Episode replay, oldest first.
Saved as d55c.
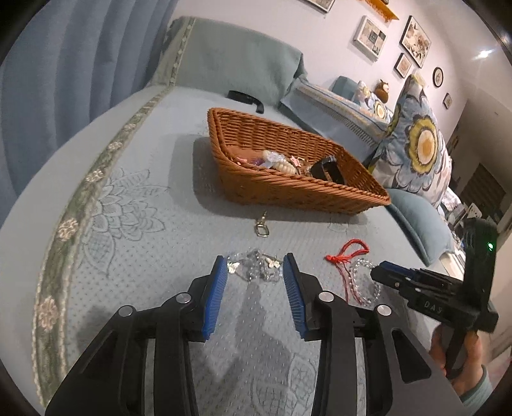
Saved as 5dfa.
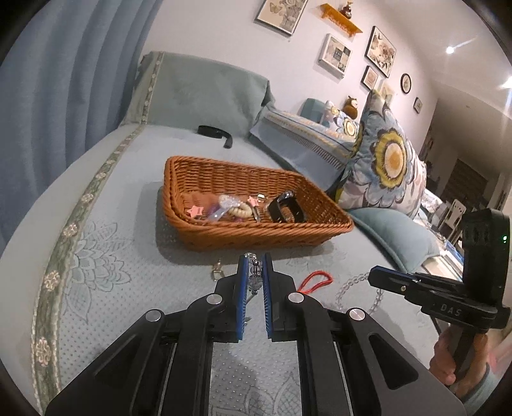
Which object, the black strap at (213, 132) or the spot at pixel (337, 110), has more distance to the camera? spot at pixel (337, 110)
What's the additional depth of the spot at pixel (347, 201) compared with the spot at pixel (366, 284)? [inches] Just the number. 9.7
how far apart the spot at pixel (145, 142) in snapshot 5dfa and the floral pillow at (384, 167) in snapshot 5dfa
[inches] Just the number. 29.3
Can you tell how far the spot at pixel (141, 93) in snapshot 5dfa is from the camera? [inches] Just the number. 30.5
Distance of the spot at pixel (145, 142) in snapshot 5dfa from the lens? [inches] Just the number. 21.7
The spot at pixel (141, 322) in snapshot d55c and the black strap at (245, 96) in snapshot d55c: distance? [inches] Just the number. 40.2
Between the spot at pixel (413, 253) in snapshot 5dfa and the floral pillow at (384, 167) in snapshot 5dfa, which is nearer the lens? spot at pixel (413, 253) in snapshot 5dfa
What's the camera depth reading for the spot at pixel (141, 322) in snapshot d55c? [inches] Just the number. 2.5
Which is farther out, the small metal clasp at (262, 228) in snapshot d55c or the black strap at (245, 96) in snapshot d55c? black strap
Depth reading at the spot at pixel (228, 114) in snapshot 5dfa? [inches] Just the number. 40.3
